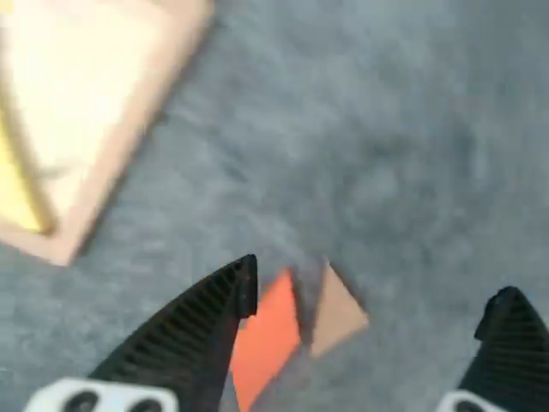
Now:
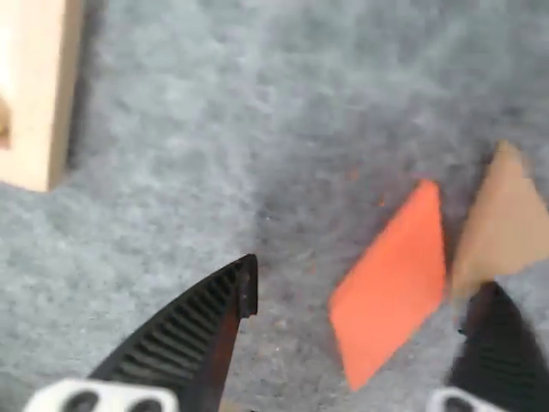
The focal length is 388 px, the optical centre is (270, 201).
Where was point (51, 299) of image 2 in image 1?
[33, 347]
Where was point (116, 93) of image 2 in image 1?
[124, 214]
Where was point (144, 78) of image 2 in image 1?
[142, 208]
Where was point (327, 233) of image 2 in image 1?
hidden
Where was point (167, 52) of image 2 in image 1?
[158, 197]
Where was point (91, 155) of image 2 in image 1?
[98, 247]
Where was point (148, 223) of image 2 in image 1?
[120, 294]
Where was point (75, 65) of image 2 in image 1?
[105, 198]
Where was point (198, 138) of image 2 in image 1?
[166, 243]
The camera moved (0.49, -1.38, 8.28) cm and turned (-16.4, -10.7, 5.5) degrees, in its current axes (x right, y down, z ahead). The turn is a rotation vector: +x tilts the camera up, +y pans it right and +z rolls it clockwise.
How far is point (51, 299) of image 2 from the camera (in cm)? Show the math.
In image 1: (33, 347)
Lens distortion: small
Corrected for the turn = (33, 347) rotated by (16.4, 10.7, -5.5) degrees = (142, 238)
Disparity in x = 142 - 51 = 91 px
Pixels from centre = 142 - 270 = -128 px
Depth = (focal length * move right - pixels from centre * move ahead) / disparity = (388 * 0.49 - (-128) * 8.28) / 91 = (190.12 - (-1059.84)) / 91 = 1249.96 / 91 = 13.7 cm
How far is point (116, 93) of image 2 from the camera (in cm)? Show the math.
In image 1: (124, 214)
Lens distortion: small
Corrected for the turn = (124, 214) rotated by (16.4, 10.7, -5.5) degrees = (196, 113)
Disparity in x = 196 - 116 = 80 px
Pixels from centre = 196 - 270 = -74 px
Depth = (focal length * move right - pixels from centre * move ahead) / disparity = (388 * 0.49 - (-74) * 8.28) / 80 = (190.12 - (-612.72)) / 80 = 802.84 / 80 = 10.0 cm
